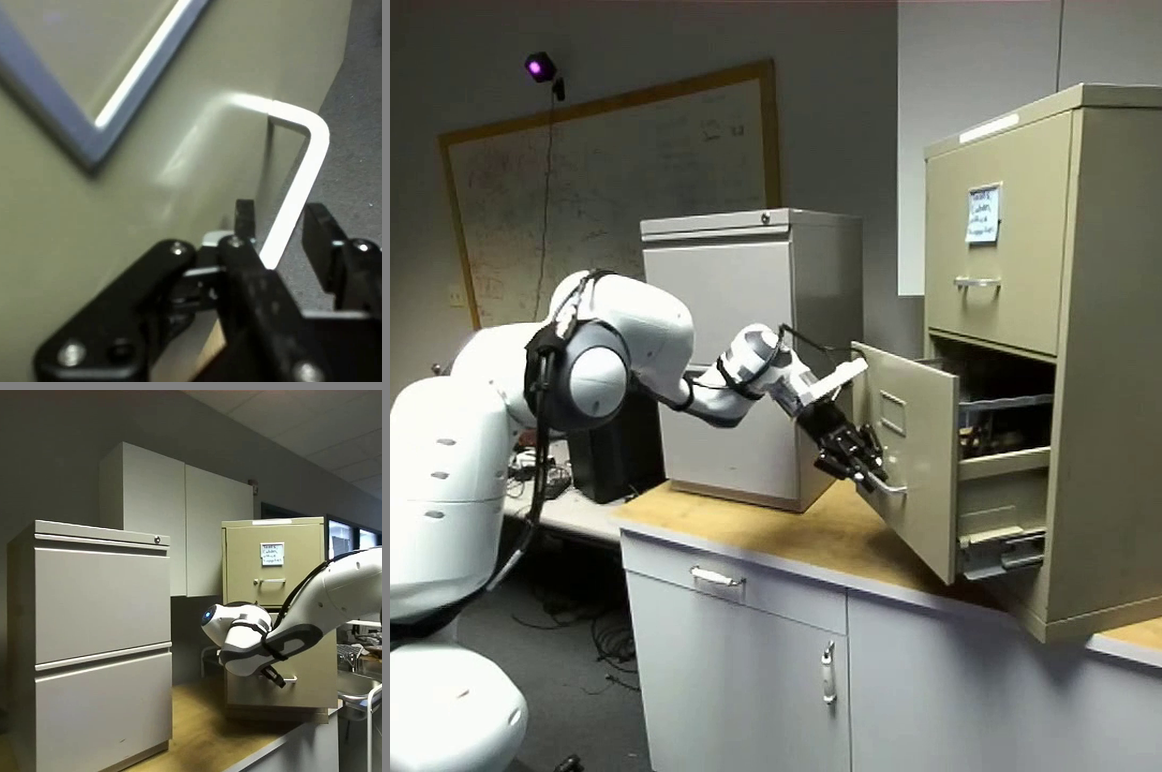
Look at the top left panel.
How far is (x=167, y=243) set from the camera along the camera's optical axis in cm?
12.3

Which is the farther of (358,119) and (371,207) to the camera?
(358,119)

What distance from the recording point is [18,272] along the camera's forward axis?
0.101 metres

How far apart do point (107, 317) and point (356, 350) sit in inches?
2.23

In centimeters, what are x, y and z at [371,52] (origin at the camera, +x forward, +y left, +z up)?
(162.3, -75.9, 58.3)

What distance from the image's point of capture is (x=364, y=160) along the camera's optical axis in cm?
140.0

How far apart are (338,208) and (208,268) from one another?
51.88 inches

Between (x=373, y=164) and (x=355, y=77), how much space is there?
1.383 ft

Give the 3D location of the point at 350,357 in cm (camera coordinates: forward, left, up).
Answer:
(8.2, -3.4, -3.6)

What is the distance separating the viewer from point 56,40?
0.350 ft

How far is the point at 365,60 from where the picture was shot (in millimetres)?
1612

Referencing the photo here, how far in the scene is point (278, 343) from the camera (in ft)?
0.247

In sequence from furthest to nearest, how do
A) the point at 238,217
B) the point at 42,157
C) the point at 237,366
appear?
the point at 238,217
the point at 42,157
the point at 237,366

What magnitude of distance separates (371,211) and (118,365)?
1374mm

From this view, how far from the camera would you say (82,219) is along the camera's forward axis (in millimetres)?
117

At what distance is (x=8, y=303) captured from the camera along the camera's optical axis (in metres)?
0.100

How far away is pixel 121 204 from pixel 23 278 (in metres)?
0.040

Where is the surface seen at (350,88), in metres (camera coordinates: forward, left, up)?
(1.559, -0.643, 0.414)

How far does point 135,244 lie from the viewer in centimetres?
14.1

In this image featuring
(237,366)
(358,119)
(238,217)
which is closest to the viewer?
(237,366)

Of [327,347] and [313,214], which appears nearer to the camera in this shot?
[327,347]

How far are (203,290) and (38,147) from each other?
0.063 m
